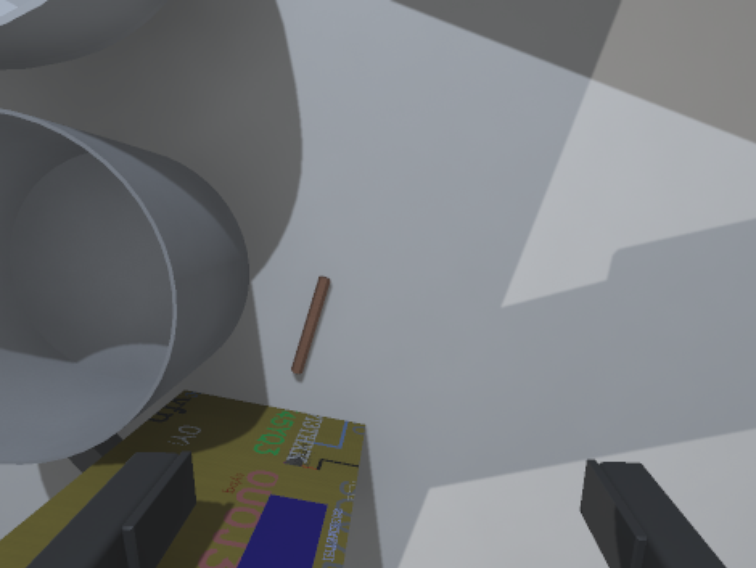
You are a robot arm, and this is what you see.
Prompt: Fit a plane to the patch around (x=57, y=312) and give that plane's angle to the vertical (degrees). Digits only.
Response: 90

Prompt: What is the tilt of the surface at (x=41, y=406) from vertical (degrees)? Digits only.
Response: 1

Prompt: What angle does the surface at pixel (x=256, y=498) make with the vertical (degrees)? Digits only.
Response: 0

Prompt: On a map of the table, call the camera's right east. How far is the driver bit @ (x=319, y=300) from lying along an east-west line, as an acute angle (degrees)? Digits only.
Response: 72

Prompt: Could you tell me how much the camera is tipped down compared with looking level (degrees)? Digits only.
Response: 81

